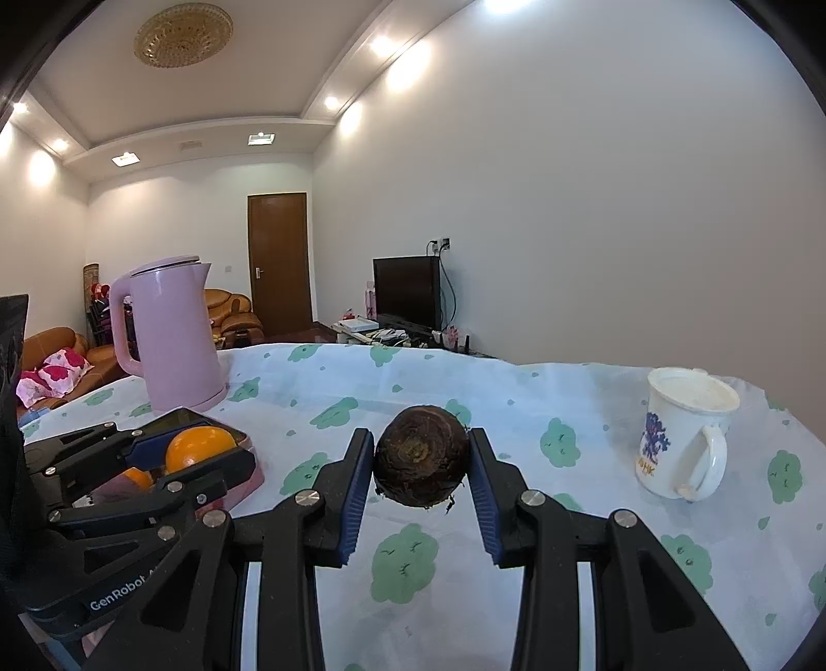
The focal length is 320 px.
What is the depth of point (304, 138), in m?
3.303
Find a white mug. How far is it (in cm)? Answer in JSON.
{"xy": [675, 474], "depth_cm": 18.7}
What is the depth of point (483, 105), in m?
1.319
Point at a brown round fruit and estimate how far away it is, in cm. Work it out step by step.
Location: (423, 450)
Edges: (399, 503), (446, 410)
Apparent size = √((446 − 399)² + (503 − 410)²) = 104 px
Physical size ≈ 3.8 cm
Distance = focal length × physical size / apparent size = 320 × 3.8 / 104 = 11.7 cm
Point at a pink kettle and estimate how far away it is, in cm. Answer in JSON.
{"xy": [179, 366], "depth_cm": 35.7}
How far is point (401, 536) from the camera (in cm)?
20.3
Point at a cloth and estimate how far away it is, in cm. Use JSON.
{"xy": [305, 422], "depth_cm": 36.8}
